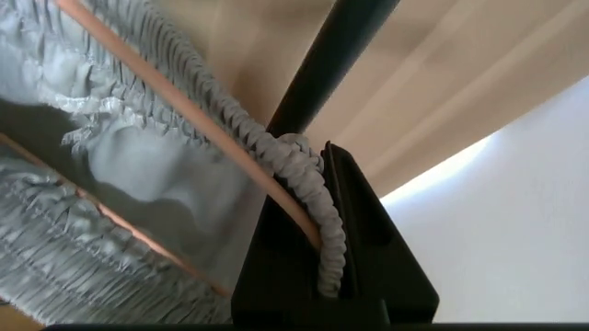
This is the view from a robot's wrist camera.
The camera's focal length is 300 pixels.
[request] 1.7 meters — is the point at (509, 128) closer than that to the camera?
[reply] Yes.
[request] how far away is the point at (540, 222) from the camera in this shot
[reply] Roughly 0.704 meters.
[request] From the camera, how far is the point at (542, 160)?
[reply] Roughly 0.695 meters.
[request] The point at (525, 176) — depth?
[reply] Roughly 0.725 meters.
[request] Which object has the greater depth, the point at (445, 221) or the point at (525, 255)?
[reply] The point at (445, 221).
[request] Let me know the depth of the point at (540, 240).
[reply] Roughly 0.706 meters.
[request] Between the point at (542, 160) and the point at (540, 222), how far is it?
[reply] Roughly 0.149 meters.
